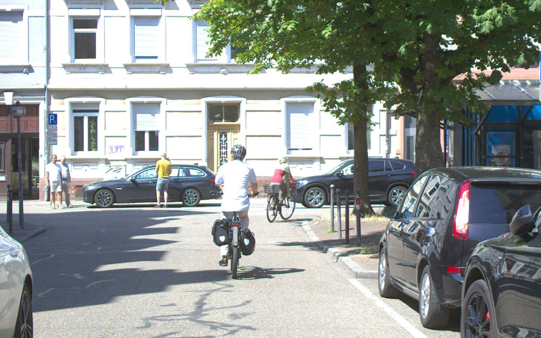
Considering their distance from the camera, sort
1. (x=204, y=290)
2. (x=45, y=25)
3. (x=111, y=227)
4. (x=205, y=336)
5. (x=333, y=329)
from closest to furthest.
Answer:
(x=205, y=336) < (x=333, y=329) < (x=204, y=290) < (x=111, y=227) < (x=45, y=25)

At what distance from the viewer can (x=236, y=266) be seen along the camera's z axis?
15.6 metres

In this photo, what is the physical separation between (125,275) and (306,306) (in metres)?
4.20

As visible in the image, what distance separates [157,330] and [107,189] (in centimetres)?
2847

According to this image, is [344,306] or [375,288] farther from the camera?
[375,288]

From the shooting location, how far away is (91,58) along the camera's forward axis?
1943 inches

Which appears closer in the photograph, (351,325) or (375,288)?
(351,325)

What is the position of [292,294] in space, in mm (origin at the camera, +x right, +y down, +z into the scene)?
(274, 1532, 13696)

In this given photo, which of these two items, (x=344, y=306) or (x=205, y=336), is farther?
(x=344, y=306)

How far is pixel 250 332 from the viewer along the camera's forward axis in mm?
10378

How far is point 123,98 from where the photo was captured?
43379 millimetres

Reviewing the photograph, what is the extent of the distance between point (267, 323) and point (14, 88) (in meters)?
33.9

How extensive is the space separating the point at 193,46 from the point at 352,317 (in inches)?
1286

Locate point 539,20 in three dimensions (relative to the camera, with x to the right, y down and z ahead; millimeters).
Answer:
(3786, -2079, 15683)

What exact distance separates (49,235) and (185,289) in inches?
471

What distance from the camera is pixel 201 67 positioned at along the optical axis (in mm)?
43486

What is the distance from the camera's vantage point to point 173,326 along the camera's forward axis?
10.8m

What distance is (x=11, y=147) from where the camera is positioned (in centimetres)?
4773

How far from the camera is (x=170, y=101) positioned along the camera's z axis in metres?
43.5

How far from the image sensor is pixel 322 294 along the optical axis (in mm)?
13585

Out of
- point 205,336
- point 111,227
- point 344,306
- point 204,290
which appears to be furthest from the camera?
point 111,227

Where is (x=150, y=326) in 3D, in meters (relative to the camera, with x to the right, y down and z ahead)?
(-1.15, 1.51, 10.76)

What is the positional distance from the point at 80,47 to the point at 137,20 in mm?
2457
